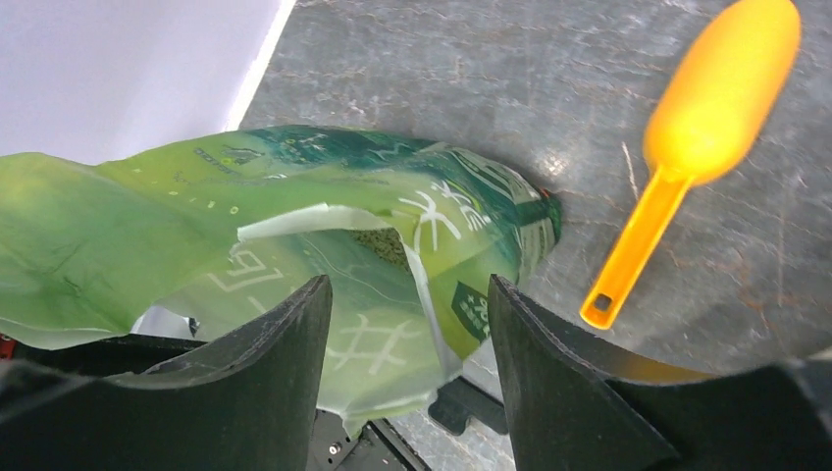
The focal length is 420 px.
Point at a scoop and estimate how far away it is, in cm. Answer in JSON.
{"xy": [732, 73], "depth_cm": 24.7}
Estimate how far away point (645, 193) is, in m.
0.284
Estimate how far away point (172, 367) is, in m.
0.076
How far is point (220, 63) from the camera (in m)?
0.496
